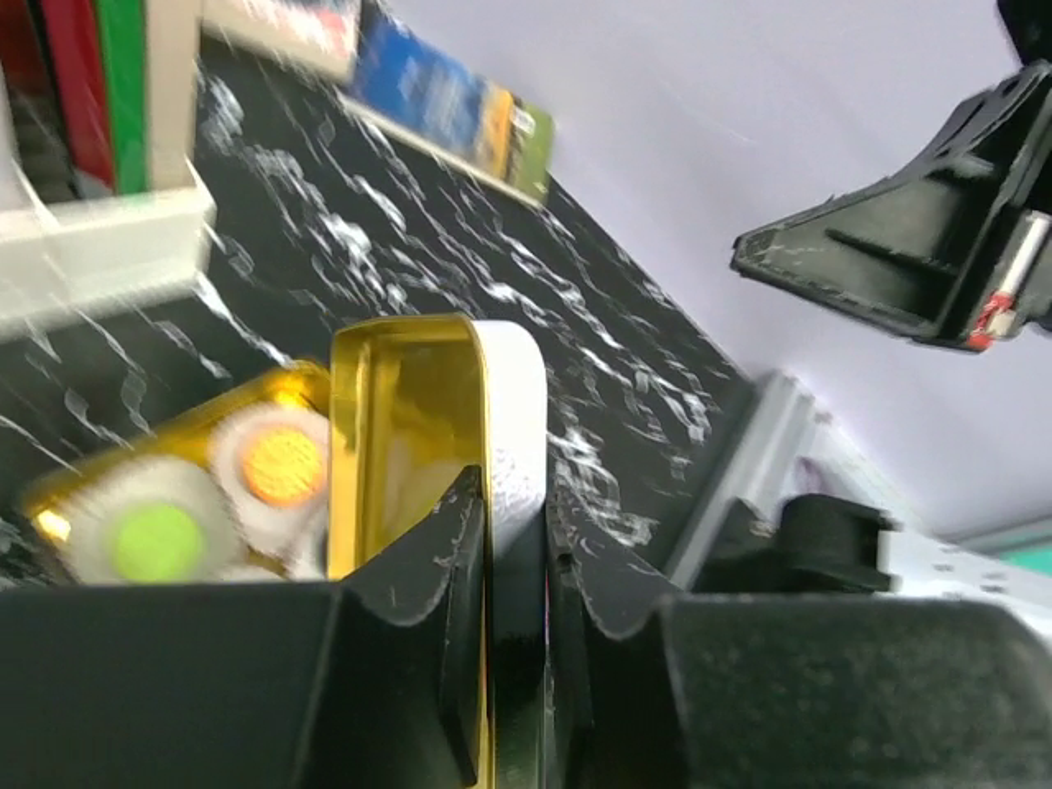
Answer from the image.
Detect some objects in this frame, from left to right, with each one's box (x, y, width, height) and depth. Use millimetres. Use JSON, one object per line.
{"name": "white plastic bin", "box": [0, 161, 215, 178], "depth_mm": 342}
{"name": "yellow tray", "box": [21, 362, 309, 212], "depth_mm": 406}
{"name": "red book", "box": [39, 0, 76, 189], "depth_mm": 255}
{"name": "white round container", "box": [62, 455, 181, 129], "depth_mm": 348}
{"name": "green book", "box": [94, 0, 54, 194], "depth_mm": 261}
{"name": "white round container", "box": [209, 404, 120, 153], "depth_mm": 374}
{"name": "white round container", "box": [286, 506, 43, 76], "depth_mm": 376}

